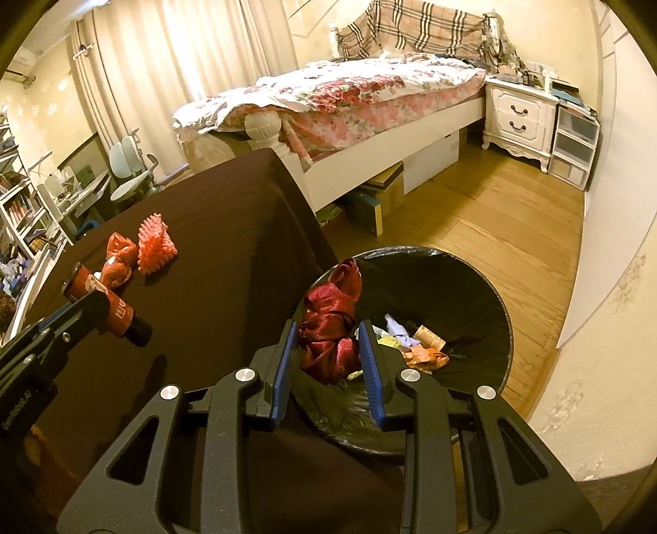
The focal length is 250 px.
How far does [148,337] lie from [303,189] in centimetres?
62.0

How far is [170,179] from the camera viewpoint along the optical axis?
7.560 feet

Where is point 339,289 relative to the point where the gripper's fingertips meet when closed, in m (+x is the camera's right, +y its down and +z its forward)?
(0.004, -0.024, 0.001)

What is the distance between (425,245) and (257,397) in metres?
0.990

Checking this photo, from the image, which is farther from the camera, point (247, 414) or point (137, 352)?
point (137, 352)

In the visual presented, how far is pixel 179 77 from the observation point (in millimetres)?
1764

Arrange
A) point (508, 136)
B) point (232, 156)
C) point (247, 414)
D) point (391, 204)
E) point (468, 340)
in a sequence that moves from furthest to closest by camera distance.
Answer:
point (508, 136), point (391, 204), point (232, 156), point (468, 340), point (247, 414)

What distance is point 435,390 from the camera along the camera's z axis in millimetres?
67

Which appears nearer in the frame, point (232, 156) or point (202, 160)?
point (232, 156)

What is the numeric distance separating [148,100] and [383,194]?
2.620 metres

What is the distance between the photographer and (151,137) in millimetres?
1932

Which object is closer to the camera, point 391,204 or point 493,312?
point 493,312

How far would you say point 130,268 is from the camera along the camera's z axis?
0.233 metres

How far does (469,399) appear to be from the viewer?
0.065 meters

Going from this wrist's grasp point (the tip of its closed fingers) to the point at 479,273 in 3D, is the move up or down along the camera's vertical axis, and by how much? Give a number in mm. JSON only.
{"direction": "up", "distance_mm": 26}

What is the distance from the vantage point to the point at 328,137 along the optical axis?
69.9cm

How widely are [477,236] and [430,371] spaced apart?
0.844m

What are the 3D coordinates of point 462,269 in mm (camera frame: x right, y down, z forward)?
(173, 5, 299)

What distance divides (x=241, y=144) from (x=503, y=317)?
896mm

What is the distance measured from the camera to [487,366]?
23.3 centimetres

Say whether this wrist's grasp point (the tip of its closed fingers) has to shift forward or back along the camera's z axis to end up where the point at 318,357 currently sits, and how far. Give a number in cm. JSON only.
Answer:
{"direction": "back", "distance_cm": 2.4}

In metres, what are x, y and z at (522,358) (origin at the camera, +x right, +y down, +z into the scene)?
(0.587, 0.285, 0.567)

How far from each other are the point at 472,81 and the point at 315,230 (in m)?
1.452

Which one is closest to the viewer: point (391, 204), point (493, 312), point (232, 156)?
point (493, 312)

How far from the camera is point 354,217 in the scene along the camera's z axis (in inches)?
43.04

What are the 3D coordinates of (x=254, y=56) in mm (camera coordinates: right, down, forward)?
(-868, -2418, 2095)

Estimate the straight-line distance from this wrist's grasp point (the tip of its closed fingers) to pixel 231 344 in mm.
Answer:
67
